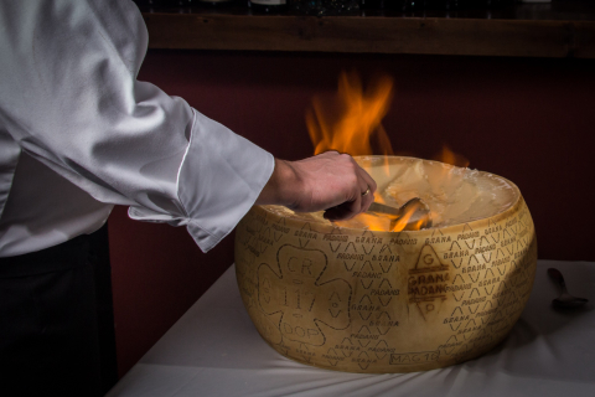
[request] Tell me if the metal utensil at x=405, y=214 would slide into a 0.086 feet opening without touching the sides.
[reply] no
[request] depth of the metal utensil at x=405, y=214
[reply] 4.0 feet
